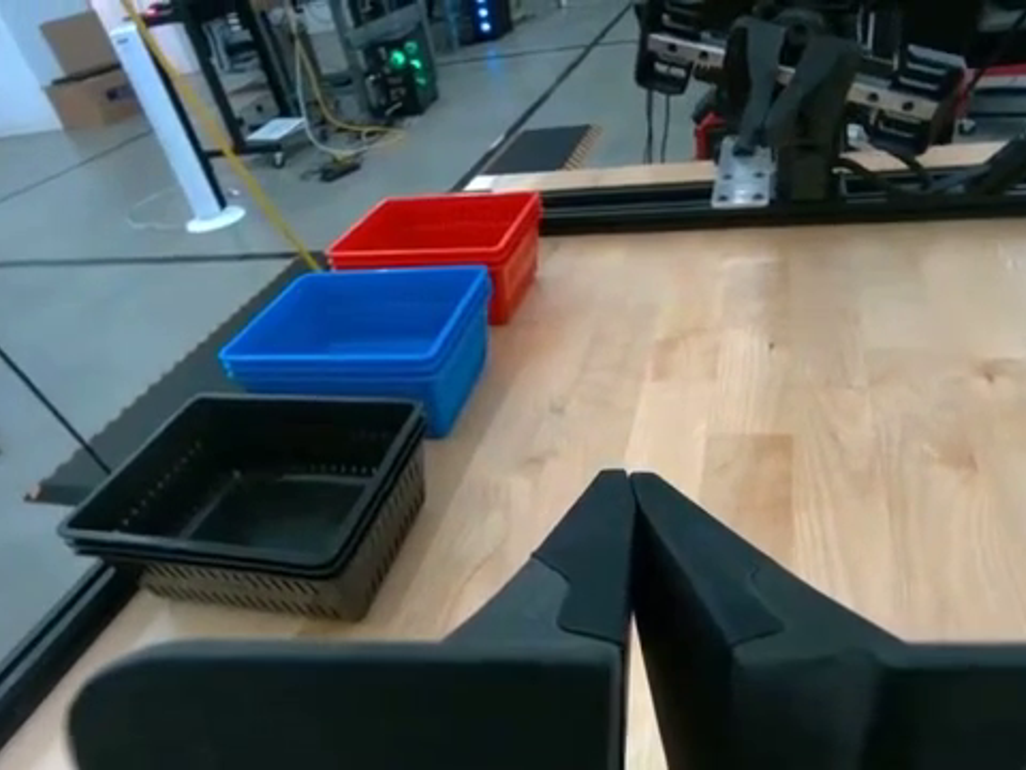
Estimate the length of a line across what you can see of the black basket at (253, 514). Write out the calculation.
Physical size ≈ 16.0 cm
Opposite edges: (110, 477), (415, 516)
Size in pixels = √((415 − 110)² + (516 − 477)²) = 307 px
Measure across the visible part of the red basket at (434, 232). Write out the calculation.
Physical size ≈ 17.0 cm
Opposite edges: (328, 258), (537, 258)
Size in pixels = 537 − 328 = 209 px
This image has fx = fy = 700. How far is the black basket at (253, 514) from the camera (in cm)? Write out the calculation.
Depth = focal length × physical size ÷ size in pixels = 700 × 16.0 ÷ 307 = 36.5 cm
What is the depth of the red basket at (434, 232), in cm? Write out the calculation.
Depth = focal length × physical size ÷ size in pixels = 700 × 17.0 ÷ 209 = 56.9 cm
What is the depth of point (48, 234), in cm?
376.4
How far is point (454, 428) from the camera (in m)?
0.46
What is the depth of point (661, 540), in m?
0.08
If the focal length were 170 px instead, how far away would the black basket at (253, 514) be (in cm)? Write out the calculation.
Depth = focal length × physical size ÷ size in pixels = 170 × 16.0 ÷ 307 = 8.9 cm
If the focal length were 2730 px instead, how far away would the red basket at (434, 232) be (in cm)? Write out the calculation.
Depth = focal length × physical size ÷ size in pixels = 2730 × 17.0 ÷ 209 = 222.1 cm
